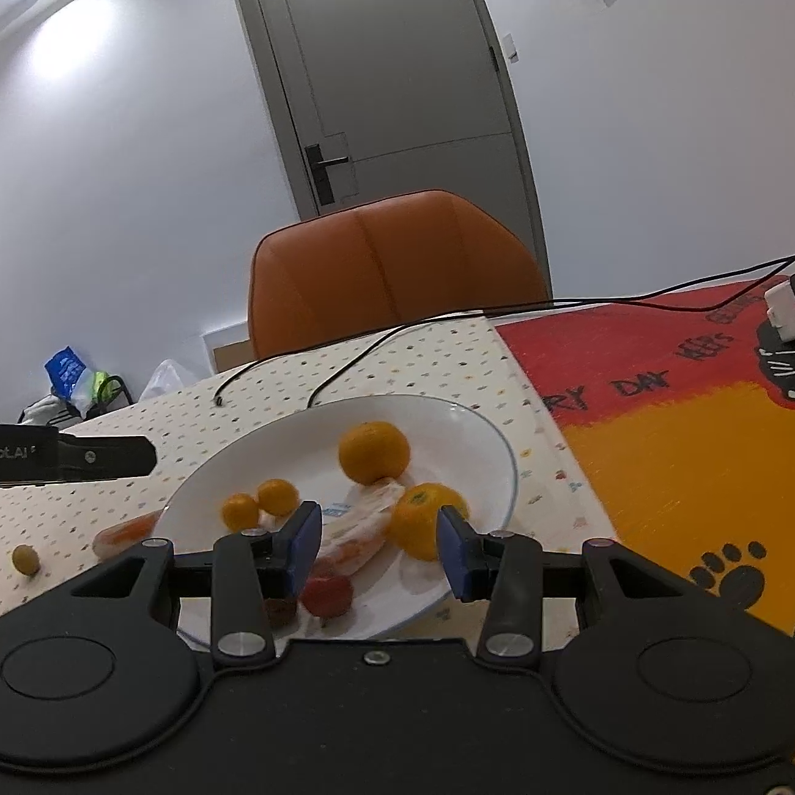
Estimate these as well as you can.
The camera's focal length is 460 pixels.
Would the large orange seen at (372,451) make it through a 70 mm-wide passage? Return a boolean.
Answer: True
Let me know the depth of the white plate seen at (460,451). Roughly is fine.
Answer: About 265 mm
